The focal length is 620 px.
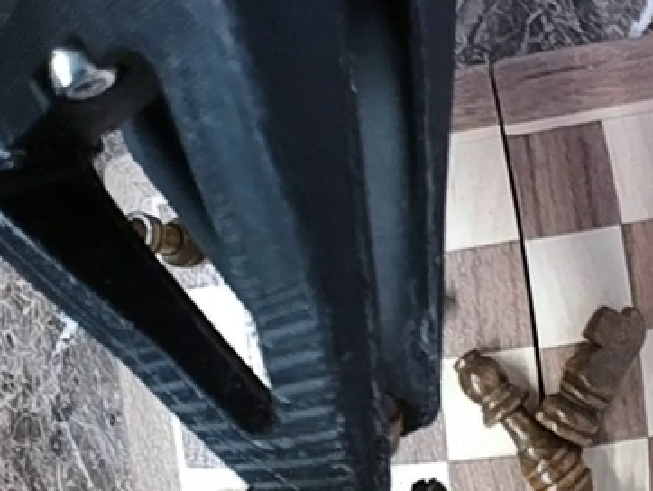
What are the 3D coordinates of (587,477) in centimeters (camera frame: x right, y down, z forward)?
(6.8, 6.2, 14.6)

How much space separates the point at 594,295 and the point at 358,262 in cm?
12.1

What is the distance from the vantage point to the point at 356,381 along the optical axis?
0.219 feet

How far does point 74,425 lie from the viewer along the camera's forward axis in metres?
0.248

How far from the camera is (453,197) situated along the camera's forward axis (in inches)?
6.96

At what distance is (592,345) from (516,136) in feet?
0.208

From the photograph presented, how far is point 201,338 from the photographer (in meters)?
0.080

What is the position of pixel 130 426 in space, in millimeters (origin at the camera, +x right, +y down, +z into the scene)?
(-70, 66, 210)

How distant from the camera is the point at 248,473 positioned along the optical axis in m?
0.077

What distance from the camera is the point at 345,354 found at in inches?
2.55

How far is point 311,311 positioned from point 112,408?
0.689ft

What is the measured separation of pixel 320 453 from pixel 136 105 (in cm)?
4.7

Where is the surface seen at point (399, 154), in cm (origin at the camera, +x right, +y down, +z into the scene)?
(0.9, -1.2, 7.8)

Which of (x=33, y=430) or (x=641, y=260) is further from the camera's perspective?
(x=33, y=430)

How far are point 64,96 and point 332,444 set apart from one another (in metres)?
0.048

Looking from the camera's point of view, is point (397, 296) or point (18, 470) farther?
point (18, 470)

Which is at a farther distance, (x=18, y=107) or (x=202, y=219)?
(x=202, y=219)

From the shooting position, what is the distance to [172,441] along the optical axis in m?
0.203

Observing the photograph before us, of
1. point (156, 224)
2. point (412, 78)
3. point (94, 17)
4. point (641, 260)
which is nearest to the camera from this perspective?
point (94, 17)

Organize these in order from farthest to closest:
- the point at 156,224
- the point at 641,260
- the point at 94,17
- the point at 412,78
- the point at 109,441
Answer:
1. the point at 109,441
2. the point at 156,224
3. the point at 641,260
4. the point at 412,78
5. the point at 94,17

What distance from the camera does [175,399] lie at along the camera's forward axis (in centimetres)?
7.7

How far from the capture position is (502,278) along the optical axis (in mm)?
171

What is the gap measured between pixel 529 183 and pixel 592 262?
0.095 ft
